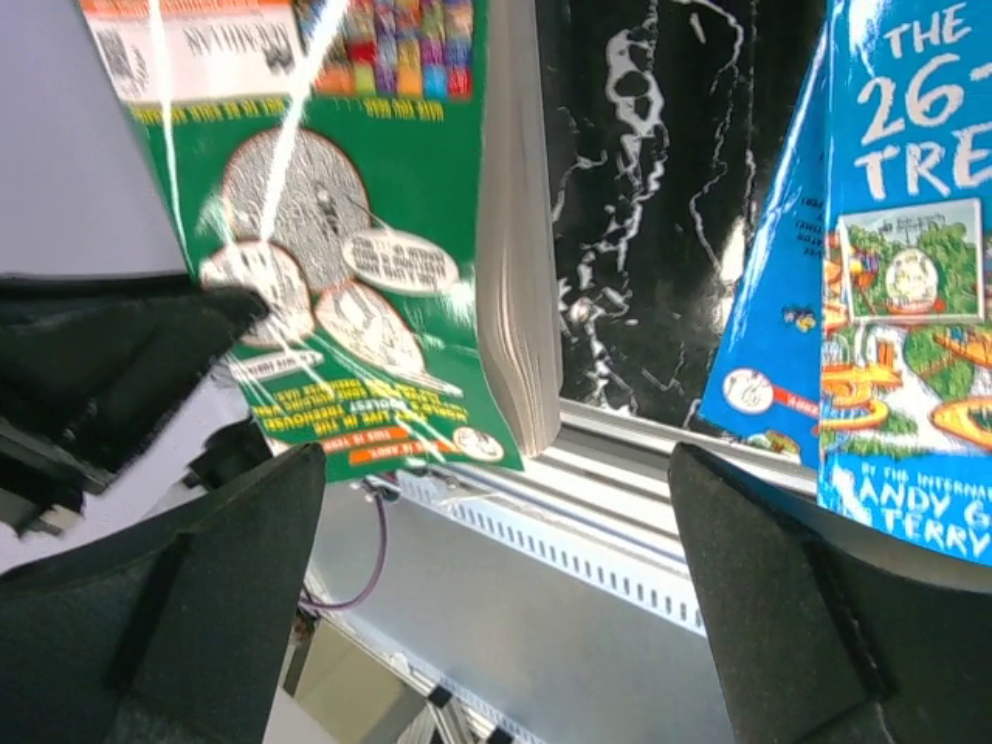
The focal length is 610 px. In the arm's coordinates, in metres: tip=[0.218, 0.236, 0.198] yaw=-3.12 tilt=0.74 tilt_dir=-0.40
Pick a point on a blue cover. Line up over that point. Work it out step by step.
Blue cover: pixel (907, 344)
Spot straight below the gripper: (743, 258)
Error right in the image ≈ 0.067 m
Error up in the image ≈ -0.006 m
Image right, in the arm's axes = (cos(yaw), sin(yaw)) = (cos(-3.12), sin(-3.12)) = (-1.000, -0.022)
Image up, in the arm's axes = (-sin(yaw), cos(yaw)) = (0.022, -1.000)
Move = error right · image right + error up · image up = 0.067 · (-1.000, -0.022) + (-0.006) · (0.022, -1.000) = (-0.067, 0.005) m
New position = tip + move = (0.218, 0.236) + (-0.067, 0.005) = (0.151, 0.241) m
Distance to move = √((-0.067)² + 0.005²) = 0.067 m
Already lined up (within 0.02 m)? 0.067 ≥ 0.02, so no
